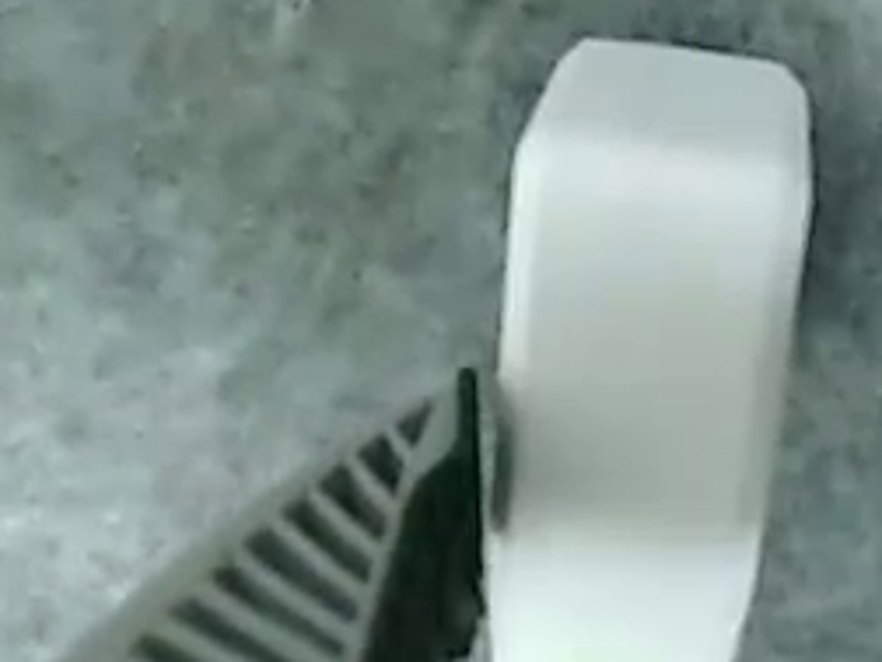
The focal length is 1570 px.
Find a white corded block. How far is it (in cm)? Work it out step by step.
Position in the image: (663, 180)
Edge pixels: (499, 371), (780, 410)
Apparent size = √((780 − 499)² + (410 − 371)²) = 284 px
Real size ≈ 2.1 cm
Distance = focal length × real size / apparent size = 1570 × 2.1 / 284 = 11.6 cm
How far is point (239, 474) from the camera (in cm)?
15.5
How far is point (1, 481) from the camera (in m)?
0.160
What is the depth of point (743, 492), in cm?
11.6
